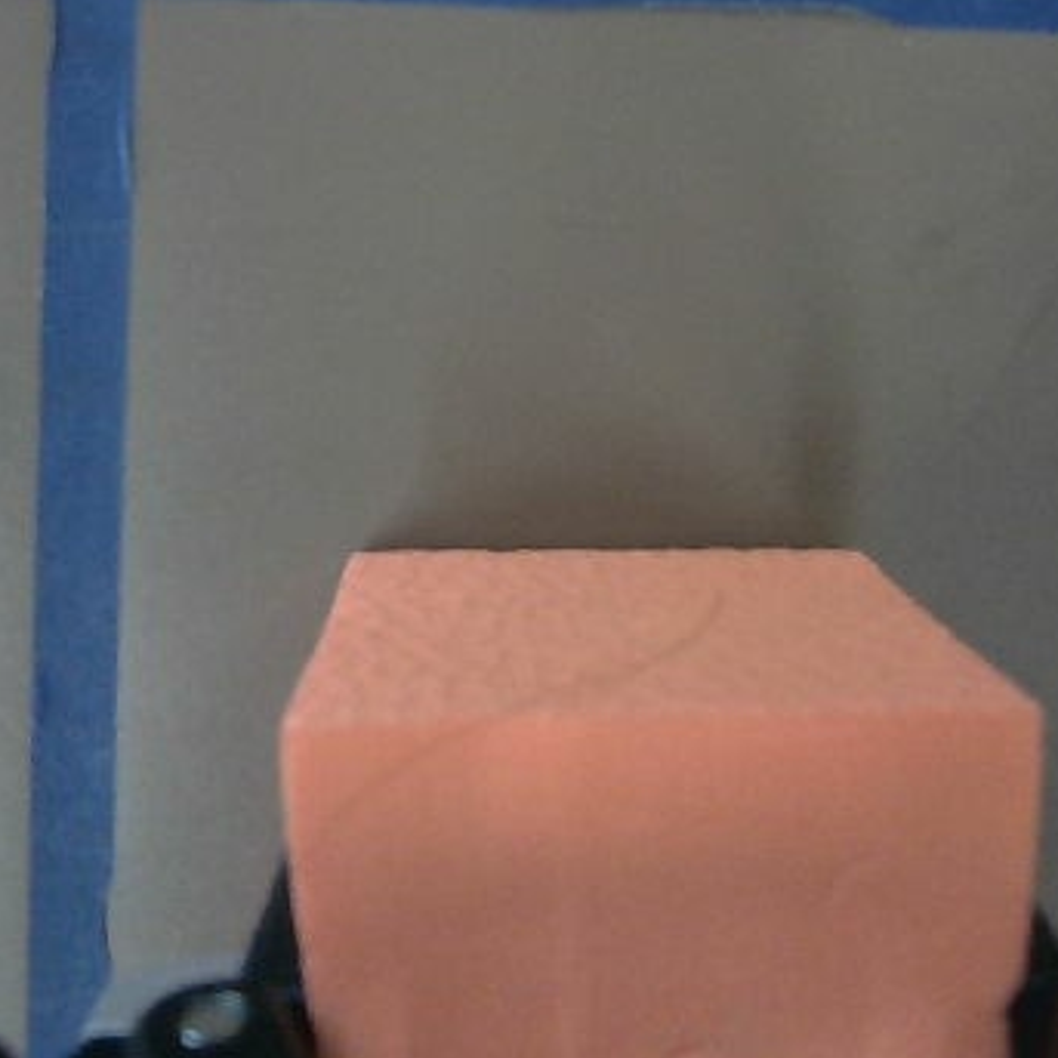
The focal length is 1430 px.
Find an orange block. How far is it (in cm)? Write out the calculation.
Location: (646, 818)
Edge pixels: (288, 815), (1034, 815)
Span in the image = 1034 - 288 = 746 px
True span: about 5.7 cm
Depth = focal length * true span / span in the image = 1430 * 5.7 / 746 = 10.9 cm
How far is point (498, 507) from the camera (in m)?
0.170
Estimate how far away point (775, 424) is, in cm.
16.9
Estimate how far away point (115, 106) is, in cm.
16.6
